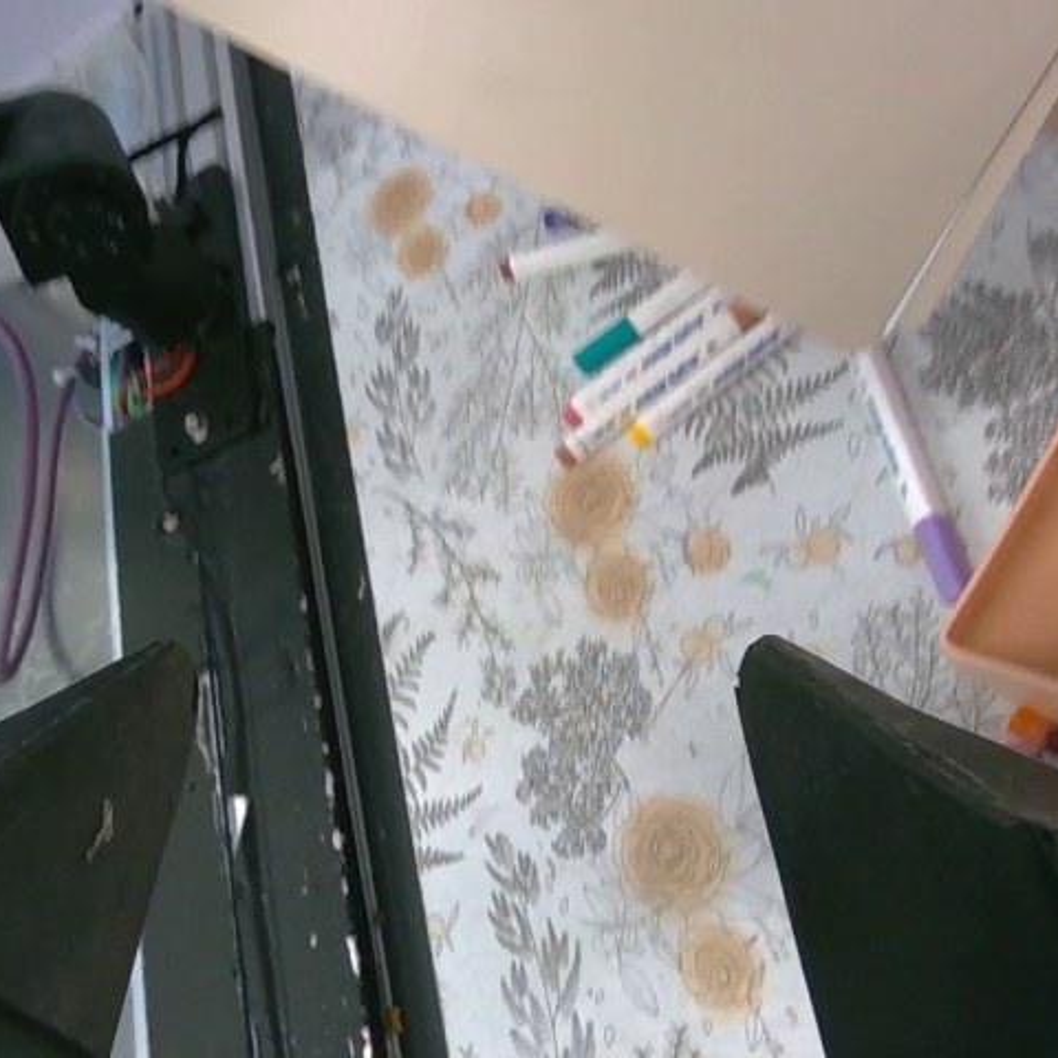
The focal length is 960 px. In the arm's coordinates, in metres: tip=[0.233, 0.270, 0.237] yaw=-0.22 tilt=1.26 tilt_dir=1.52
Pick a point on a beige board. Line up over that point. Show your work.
Beige board: pixel (790, 137)
Spot straight below the gripper: (780, 781)
Error right in the picture ≈ 0.051 m
Error up in the picture ≈ 0.138 m
Picture right, in the arm's axes = (cos(yaw), sin(yaw)) = (cos(-0.22), sin(-0.22)) = (0.976, -0.218)
Picture up, in the arm's axes = (-sin(yaw), cos(yaw)) = (0.218, 0.976)
Move = error right × picture right + error up × picture up = 0.051 × (0.976, -0.218) + 0.138 × (0.218, 0.976) = (0.080, 0.124) m
Goal = tip + move = (0.233, 0.270) + (0.080, 0.124) = (0.313, 0.394) m
Length of the move = √(0.080² + 0.124²) = 0.148 m
Lined up before the move (within 0.02 m)? 0.148 ≥ 0.02, so no
